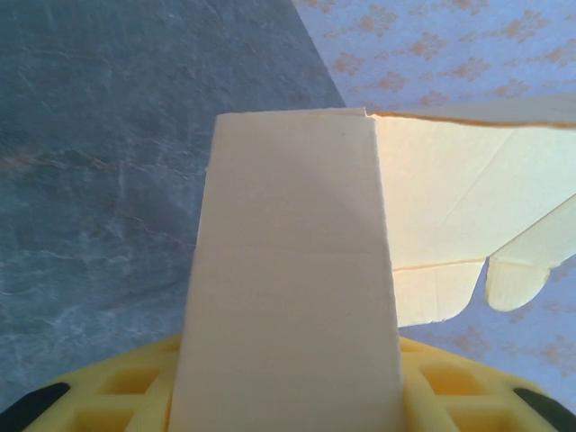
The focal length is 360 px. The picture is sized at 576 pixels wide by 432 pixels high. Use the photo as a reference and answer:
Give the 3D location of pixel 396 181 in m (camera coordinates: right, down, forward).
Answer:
(0.039, -0.012, 0.121)

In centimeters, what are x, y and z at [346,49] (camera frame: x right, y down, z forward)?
(9.9, -26.6, 56.0)

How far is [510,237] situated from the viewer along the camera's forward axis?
0.18m

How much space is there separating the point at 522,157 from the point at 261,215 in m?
0.09

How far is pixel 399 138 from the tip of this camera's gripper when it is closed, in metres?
0.07

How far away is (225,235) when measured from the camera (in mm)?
69

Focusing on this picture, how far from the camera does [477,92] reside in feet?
2.03

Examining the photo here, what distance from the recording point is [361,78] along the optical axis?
2.051 feet

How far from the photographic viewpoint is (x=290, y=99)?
0.47m

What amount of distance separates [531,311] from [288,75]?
1.707 ft

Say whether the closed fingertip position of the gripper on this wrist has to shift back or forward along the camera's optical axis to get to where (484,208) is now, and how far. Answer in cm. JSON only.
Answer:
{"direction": "forward", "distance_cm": 5.3}

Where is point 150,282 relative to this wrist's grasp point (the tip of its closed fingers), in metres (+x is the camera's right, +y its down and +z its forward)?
(-0.095, 0.011, 0.156)

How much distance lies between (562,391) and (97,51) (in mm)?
695

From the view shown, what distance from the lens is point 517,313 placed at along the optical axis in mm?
563

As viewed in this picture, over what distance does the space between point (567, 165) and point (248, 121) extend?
0.373ft

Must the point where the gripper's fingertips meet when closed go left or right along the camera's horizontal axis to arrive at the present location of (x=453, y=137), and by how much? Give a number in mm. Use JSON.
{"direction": "right", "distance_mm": 47}

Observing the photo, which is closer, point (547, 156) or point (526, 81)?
point (547, 156)

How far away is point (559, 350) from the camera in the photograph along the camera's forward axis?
0.53 meters

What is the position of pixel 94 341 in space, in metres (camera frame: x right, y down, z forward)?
(-0.113, 0.074, 0.209)

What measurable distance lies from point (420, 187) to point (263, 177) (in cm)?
7.5

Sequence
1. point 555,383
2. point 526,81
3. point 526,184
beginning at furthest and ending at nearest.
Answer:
point 526,81 > point 555,383 > point 526,184

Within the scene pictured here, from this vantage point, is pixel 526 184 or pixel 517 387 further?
pixel 526 184

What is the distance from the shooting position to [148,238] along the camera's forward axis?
24.8cm

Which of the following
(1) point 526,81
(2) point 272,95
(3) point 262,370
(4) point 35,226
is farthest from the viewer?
(1) point 526,81

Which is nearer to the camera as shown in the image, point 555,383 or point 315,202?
point 315,202

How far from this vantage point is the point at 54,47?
0.624 feet
